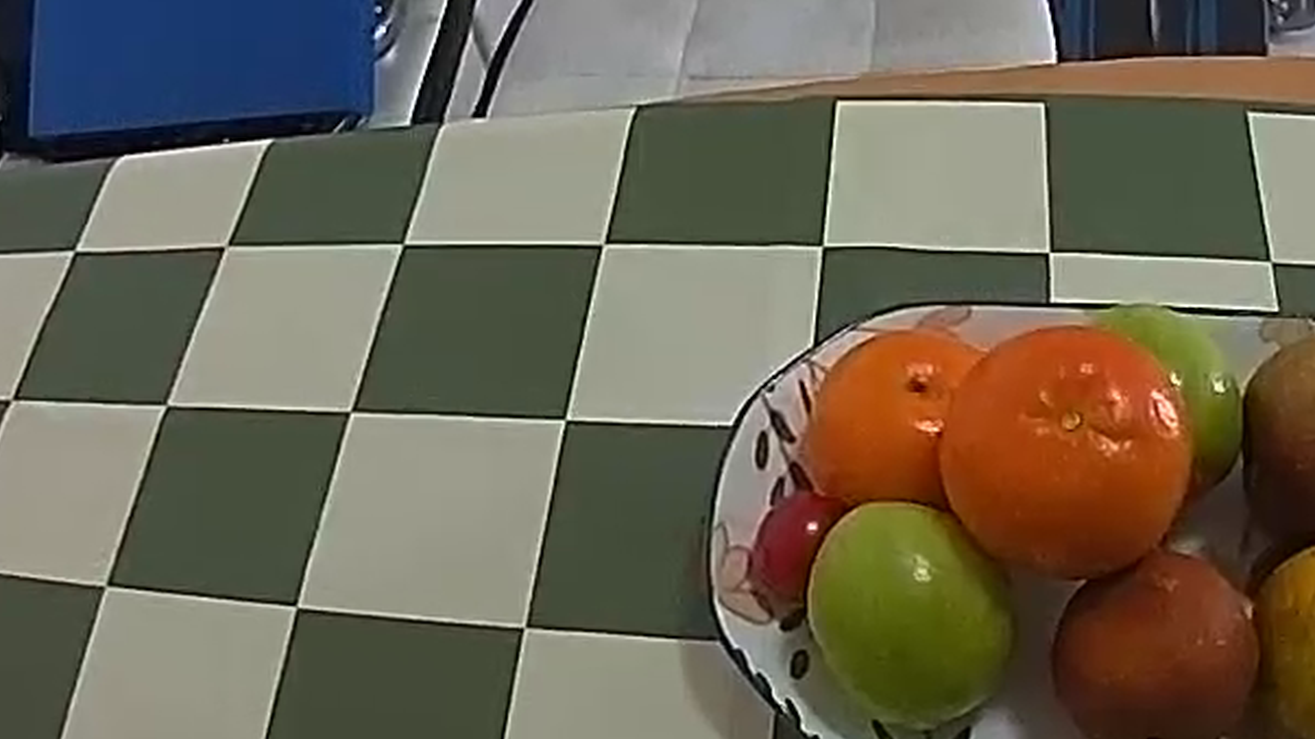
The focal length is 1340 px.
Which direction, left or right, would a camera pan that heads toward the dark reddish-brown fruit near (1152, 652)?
right

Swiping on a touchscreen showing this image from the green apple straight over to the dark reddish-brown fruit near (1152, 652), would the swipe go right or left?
right

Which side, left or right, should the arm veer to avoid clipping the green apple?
left

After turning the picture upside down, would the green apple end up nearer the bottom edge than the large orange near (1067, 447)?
no

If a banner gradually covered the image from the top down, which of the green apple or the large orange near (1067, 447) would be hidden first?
the large orange

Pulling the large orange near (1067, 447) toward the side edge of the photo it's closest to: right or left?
right

